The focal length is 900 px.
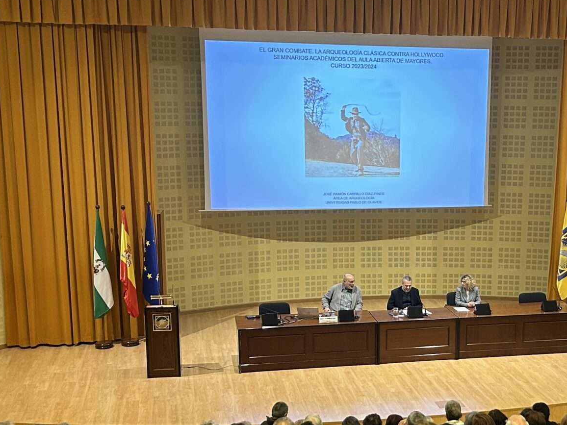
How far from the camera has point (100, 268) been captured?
11247mm

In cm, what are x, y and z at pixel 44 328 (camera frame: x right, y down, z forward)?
(-289, 144, 1145)

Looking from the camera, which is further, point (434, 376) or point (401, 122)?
point (401, 122)

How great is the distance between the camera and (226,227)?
12640mm

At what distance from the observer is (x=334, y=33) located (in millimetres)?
11900

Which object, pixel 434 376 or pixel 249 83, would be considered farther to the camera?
pixel 249 83

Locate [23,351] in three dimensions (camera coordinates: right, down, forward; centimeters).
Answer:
(-308, 169, 1124)

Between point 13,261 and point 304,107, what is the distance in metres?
4.06

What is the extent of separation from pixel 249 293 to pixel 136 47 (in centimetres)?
365

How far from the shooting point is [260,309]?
404 inches

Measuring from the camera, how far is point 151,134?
1174cm

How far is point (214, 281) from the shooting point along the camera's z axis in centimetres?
1265

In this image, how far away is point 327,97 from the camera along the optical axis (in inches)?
474

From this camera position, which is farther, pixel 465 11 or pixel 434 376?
pixel 465 11

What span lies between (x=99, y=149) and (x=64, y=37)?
4.44ft

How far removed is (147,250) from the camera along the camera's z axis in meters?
11.3

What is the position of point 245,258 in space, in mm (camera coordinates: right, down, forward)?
(-509, 653, 12764)

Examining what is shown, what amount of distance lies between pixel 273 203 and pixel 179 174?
1305 mm

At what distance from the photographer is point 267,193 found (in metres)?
12.1

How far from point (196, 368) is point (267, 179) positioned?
303 centimetres

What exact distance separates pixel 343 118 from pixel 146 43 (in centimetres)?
264
